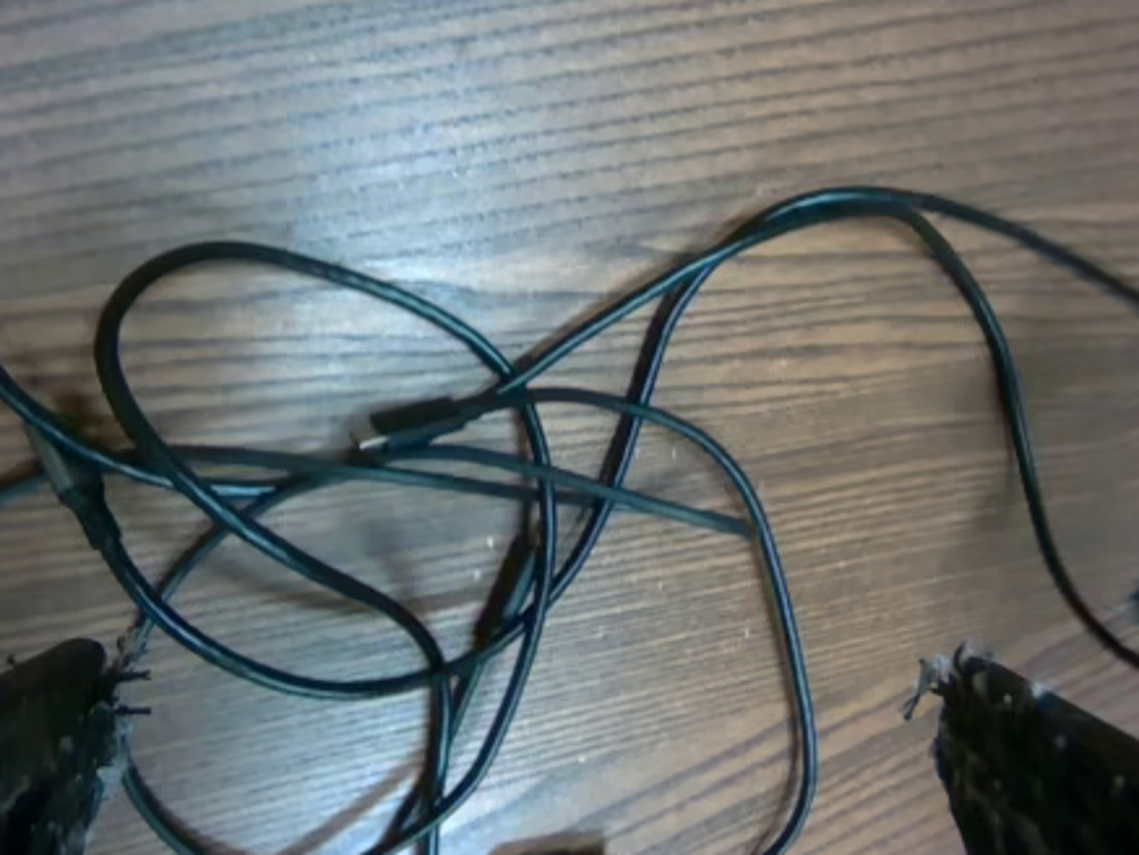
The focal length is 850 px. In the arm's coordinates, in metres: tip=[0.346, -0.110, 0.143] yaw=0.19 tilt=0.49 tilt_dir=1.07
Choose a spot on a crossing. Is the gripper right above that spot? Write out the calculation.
Crossing: at (517, 394)
Spot straight below the gripper: (361, 473)
Offset right in the image ≈ 0.045 m
Offset up in the image ≈ 0.022 m
Image right, in the arm's axes = (cos(yaw), sin(yaw)) = (cos(0.19), sin(0.19)) = (0.982, 0.189)
Image up, in the arm's axes = (-sin(yaw), cos(yaw)) = (-0.189, 0.982)
Move = offset right × image right + offset up × image up = 0.045 × (0.982, 0.189) + 0.022 × (-0.189, 0.982) = (0.040, 0.030) m
Target = tip + move = (0.346, -0.110) + (0.040, 0.030) = (0.386, -0.080) m
Length of the move = √(0.040² + 0.030²) = 0.050 m
Lined up (within 0.02 m)? 0.050 ≥ 0.02, so no
